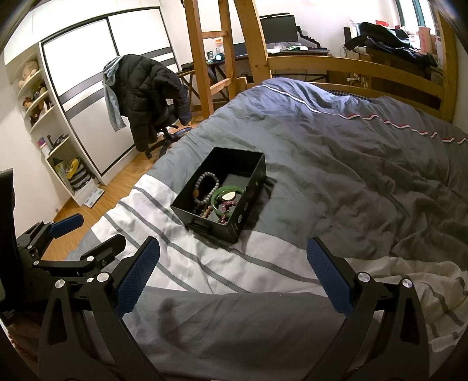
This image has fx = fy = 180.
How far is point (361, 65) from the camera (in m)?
0.525
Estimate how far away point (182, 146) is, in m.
0.472
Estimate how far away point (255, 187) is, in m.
0.346
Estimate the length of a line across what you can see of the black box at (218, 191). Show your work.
True size ≈ 18.8 cm
Opposite edges: (199, 232), (238, 149)
Size in the image = √((238 - 199)² + (232 - 149)²) = 92 px
